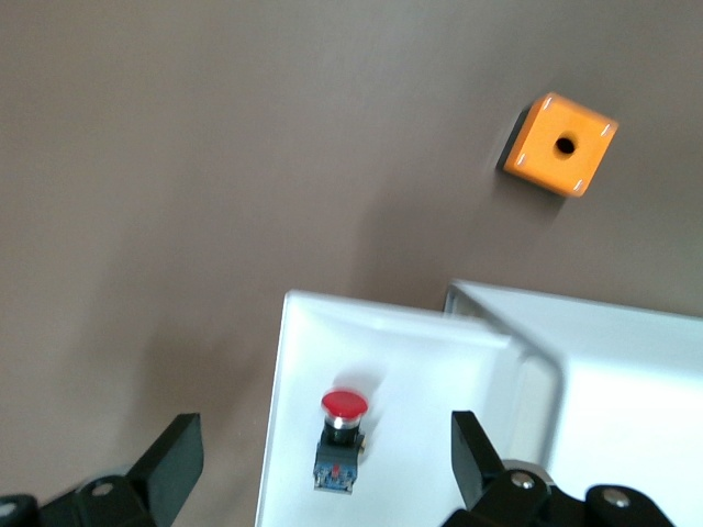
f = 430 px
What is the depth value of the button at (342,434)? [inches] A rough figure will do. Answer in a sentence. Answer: Seen from the camera, the button at (342,434) lies at a depth of 13 inches.
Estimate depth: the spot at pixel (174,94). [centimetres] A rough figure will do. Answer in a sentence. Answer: From where the picture was taken, the spot at pixel (174,94) is about 47 centimetres away.
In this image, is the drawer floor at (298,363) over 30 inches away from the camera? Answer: Nope
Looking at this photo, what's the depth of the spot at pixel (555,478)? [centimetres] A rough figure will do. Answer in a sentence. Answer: In camera coordinates, the spot at pixel (555,478) has a depth of 23 centimetres.
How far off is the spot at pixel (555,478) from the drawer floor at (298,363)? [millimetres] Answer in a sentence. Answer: The direct distance between the drawer floor at (298,363) and the spot at pixel (555,478) works out to 202 millimetres.
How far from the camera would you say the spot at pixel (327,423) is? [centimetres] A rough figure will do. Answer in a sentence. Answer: Relative to the camera, the spot at pixel (327,423) sits at a depth of 34 centimetres.
